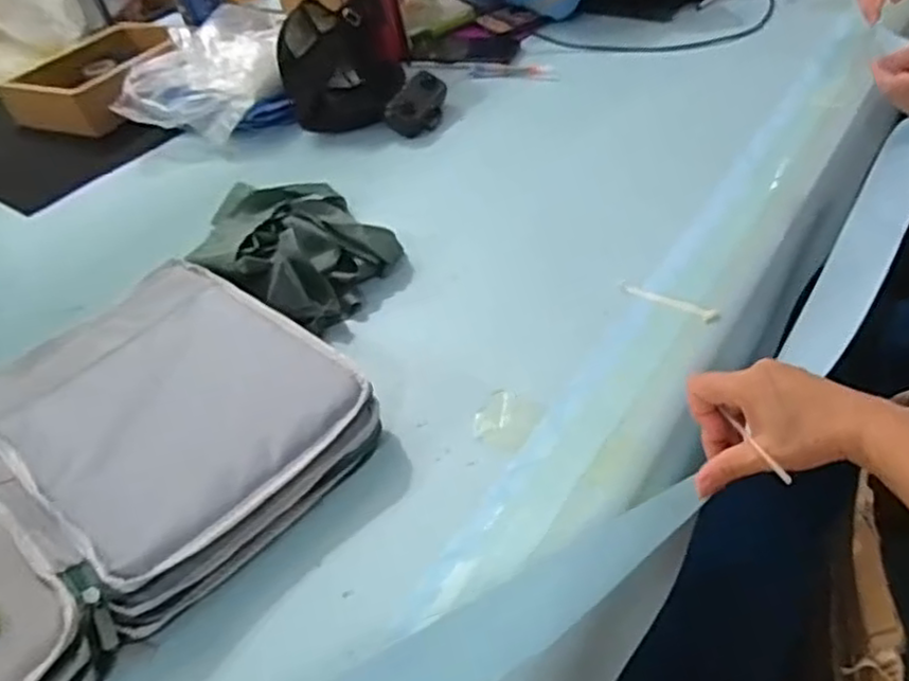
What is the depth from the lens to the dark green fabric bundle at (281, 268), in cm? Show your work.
Opposite edges: (217, 210), (362, 304)
True size across the line of sight: about 18.3 cm
Size in the image = sqrt((362 - 217)^2 + (304 - 210)^2) = 173 px
Focal length: about 710 px
Distance from the camera = focal length * true size / size in the image = 710 * 18.3 / 173 = 75.1 cm
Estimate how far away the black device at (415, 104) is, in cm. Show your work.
Opposite edges: (439, 77), (396, 133)
True size across the line of sight: about 9.4 cm
Size in the image = sqrt((439 - 396)^2 + (133 - 77)^2) = 71 px
Distance from the camera = focal length * true size / size in the image = 710 * 9.4 / 71 = 94.0 cm
